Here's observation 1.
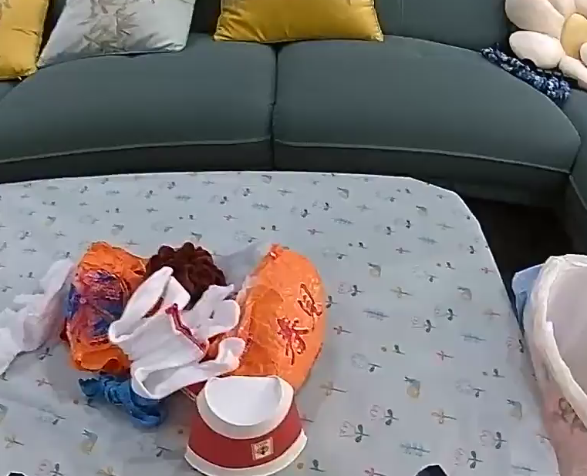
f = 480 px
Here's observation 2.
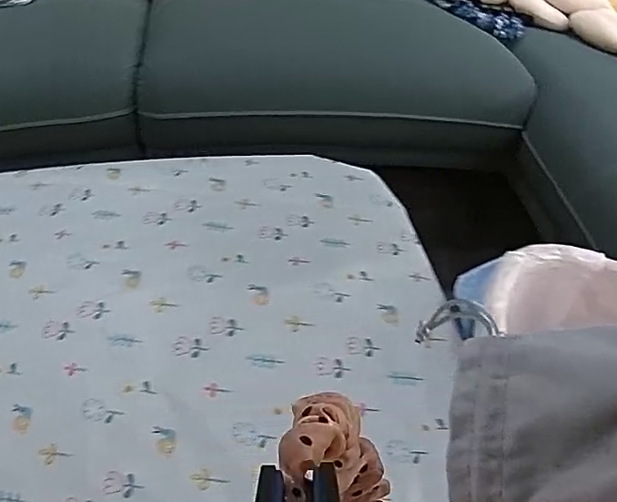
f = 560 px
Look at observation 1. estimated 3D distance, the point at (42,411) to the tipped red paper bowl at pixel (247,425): 20.3 cm
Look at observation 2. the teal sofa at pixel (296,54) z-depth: 86.7 cm
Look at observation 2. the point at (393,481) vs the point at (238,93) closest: the point at (393,481)
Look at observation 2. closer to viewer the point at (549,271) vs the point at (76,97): the point at (549,271)
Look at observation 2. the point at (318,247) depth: 45.7 cm
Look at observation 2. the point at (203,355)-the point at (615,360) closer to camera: the point at (615,360)
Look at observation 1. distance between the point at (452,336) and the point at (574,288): 20.2 cm
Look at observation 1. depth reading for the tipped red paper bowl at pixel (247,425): 26.0 cm
